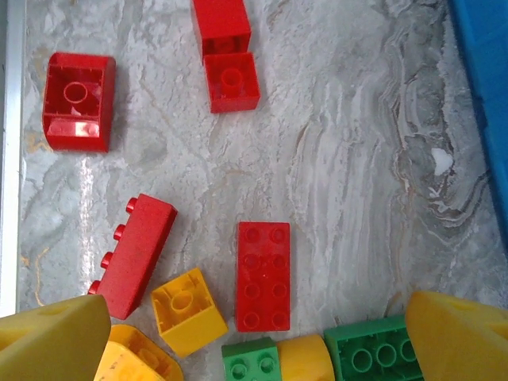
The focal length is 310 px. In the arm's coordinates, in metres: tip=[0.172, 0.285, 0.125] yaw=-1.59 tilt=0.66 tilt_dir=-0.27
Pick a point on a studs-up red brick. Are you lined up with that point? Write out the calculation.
Studs-up red brick: at (263, 278)
Where the gripper would land if it went straight down: (226, 278)
Offset right in the picture ≈ 0.020 m
Offset up in the picture ≈ 0.000 m
Picture right, in the arm's axes = (cos(yaw), sin(yaw)) = (cos(-1.59), sin(-1.59)) = (-0.019, -1.000)
Picture up, in the arm's axes = (-sin(yaw), cos(yaw)) = (1.000, -0.019)
Move = offset right * picture right + offset up * picture up = 0.020 * (-0.019, -1.000) + 0.000 * (1.000, -0.019) = (0.000, -0.020) m
New position = tip + move = (0.172, 0.285) + (0.000, -0.020) = (0.172, 0.265) m
Length of the move = sqrt(0.000^2 + (-0.020)^2) = 0.02000 m
Lined up (within 0.02 m)? 0.02000 >= 0.02, so no
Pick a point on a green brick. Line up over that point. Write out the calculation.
Green brick: at (251, 360)
Where the gripper would land if it went straight down: (226, 278)
Offset right in the picture ≈ 0.012 m
Offset up in the picture ≈ -0.046 m
Picture right, in the arm's axes = (cos(yaw), sin(yaw)) = (cos(-1.59), sin(-1.59)) = (-0.019, -1.000)
Picture up, in the arm's axes = (-sin(yaw), cos(yaw)) = (1.000, -0.019)
Move = offset right * picture right + offset up * picture up = 0.012 * (-0.019, -1.000) + (-0.046) * (1.000, -0.019) = (-0.046, -0.011) m
New position = tip + move = (0.172, 0.285) + (-0.046, -0.011) = (0.126, 0.274) m
Length of the move = sqrt((-0.046)^2 + (-0.011)^2) = 0.047 m
Lined up already (within 0.02 m)? 0.047 >= 0.02, so no
